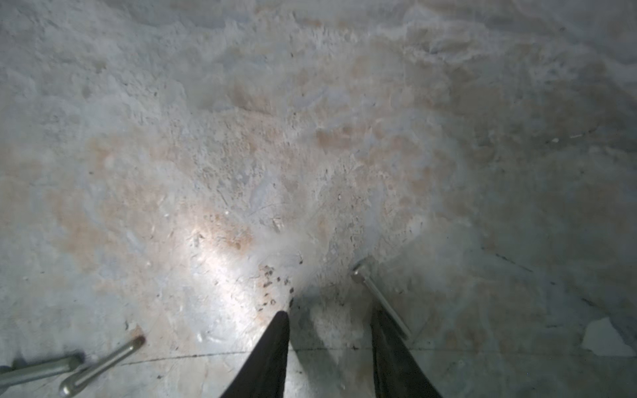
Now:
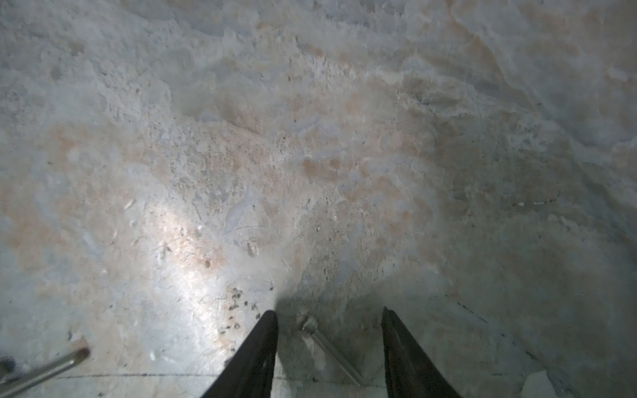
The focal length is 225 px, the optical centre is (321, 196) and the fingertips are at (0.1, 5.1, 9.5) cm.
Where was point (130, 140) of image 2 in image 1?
[155, 140]
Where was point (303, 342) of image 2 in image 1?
[339, 311]
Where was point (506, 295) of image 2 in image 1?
[550, 240]
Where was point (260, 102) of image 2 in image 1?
[267, 84]
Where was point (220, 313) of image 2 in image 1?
[256, 291]
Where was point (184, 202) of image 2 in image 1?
[210, 190]
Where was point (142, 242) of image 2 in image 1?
[177, 233]
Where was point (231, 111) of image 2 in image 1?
[242, 97]
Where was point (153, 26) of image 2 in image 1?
[161, 31]
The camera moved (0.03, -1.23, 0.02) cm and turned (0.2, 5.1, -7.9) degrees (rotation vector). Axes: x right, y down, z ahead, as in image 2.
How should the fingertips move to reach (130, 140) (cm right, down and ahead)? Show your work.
Same point in image 1: (155, 140)
Lens distortion: small
Without the rotation = (155, 140) rotated by (-0.2, -5.1, 7.9) degrees = (132, 111)
Shift in y = 111 − 140 = -29 px
Pixels from centre = 111 − 196 = -85 px
Depth = (focal length × move down − pixels from centre × move ahead) ÷ shift = (225 × (-1.23) − (-85) × 0.02) ÷ (-29) = (-276.75 − (-1.7)) ÷ (-29) = -275.05 ÷ (-29) = 9.5 cm
Right of the camera ≈ -8.1 cm
Down from the camera ≈ -2.2 cm
Offset = (right, down, depth) − fingertips = (-8.1, -2.2, 9.5) − (0.1, 5.1, 9.5) = (-8.2, -7.3, 0.0) cm
If I closed now, would that point be between the fingertips? no
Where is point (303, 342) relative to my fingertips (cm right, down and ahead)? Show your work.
Same point in image 1: (339, 311)
Lens distortion: small
Without the rotation = (339, 311) rotated by (-0.2, -5.1, 7.9) degrees = (303, 312)
Shift in y = 312 − 342 = -30 px
Pixels from centre = 312 − 196 = 116 px
Depth = (focal length × move down − pixels from centre × move ahead) ÷ shift = (225 × (-1.23) − 116 × 0.02) ÷ (-30) = (-276.75 − 2.32) ÷ (-30) = -279.07 ÷ (-30) = 9.3 cm
Right of the camera ≈ -0.8 cm
Down from the camera ≈ 5.6 cm
Offset = (right, down, depth) − fingertips = (-0.8, 5.6, 9.3) − (0.1, 5.1, 9.5) = (-0.9, 0.5, -0.2) cm
If I closed now, would that point be between the fingertips? yes
